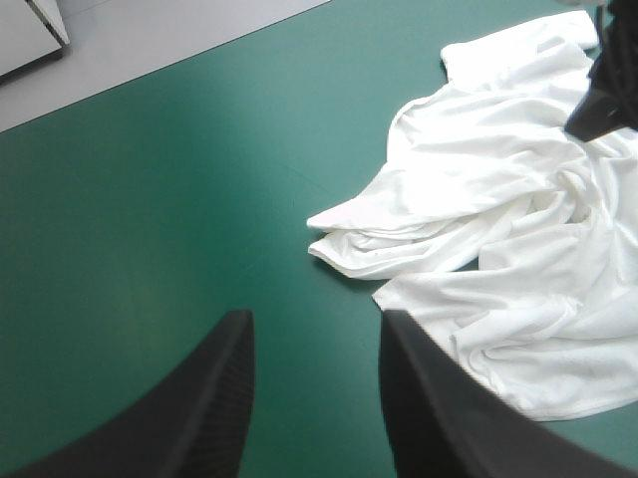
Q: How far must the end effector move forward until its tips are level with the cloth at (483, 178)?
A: The cloth is 39.5 cm ahead.
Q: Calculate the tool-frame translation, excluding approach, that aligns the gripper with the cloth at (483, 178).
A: The gripper should go 17.9 cm right and 7.6 cm down.
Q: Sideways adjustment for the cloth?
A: Roughly 17.9 cm right for the cloth.
